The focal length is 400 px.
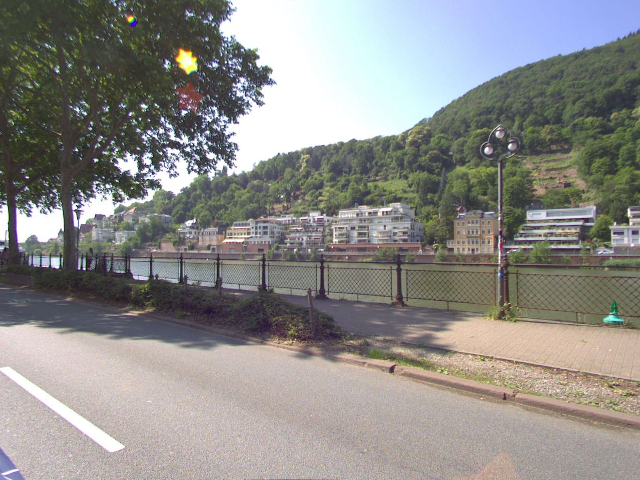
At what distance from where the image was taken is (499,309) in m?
8.43

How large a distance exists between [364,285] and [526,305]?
12.7 feet

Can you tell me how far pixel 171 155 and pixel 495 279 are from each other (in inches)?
792

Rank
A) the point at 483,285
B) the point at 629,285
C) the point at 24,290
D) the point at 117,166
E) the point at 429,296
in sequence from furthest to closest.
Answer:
the point at 117,166
the point at 24,290
the point at 429,296
the point at 483,285
the point at 629,285

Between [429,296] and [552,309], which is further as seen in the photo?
[429,296]

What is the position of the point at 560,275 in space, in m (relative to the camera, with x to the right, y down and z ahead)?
(4.75, 0.69, 8.26)

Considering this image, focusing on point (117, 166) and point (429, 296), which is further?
point (117, 166)

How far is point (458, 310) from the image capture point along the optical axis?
974cm

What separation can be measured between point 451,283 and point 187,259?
10.7m

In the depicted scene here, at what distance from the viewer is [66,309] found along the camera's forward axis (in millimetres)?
10385

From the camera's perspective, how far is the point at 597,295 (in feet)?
25.8

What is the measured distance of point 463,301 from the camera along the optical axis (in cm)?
931

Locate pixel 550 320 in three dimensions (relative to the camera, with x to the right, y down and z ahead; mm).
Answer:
(4598, 1568, 8323)

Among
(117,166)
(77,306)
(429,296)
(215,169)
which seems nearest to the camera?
(429,296)

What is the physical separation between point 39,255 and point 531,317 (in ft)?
121

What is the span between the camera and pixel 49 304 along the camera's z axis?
37.0ft

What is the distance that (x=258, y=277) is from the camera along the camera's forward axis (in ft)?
44.3

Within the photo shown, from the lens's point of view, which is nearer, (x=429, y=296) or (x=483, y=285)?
(x=483, y=285)

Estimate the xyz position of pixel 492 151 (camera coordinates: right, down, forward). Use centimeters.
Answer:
(359, -181, 859)

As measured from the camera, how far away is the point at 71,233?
1897cm

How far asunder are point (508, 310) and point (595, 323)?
1497mm

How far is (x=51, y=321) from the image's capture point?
27.2 ft

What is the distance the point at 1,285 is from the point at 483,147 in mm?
20915
